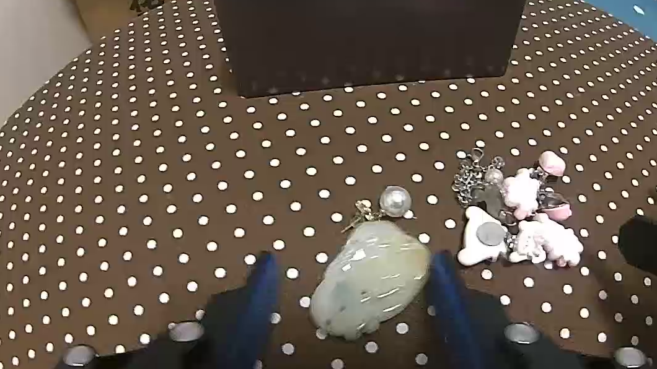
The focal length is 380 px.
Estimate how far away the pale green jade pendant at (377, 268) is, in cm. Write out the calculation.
Actual span ~ 2.9 cm
Edges: (340, 250), (421, 290)
Apparent span = sqrt((421 - 340)**2 + (290 - 250)**2) = 90 px
Depth = focal length * actual span / apparent span = 380 * 2.9 / 90 = 12.2 cm
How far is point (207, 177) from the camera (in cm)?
15.4
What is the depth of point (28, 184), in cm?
15.1
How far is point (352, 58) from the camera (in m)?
0.175
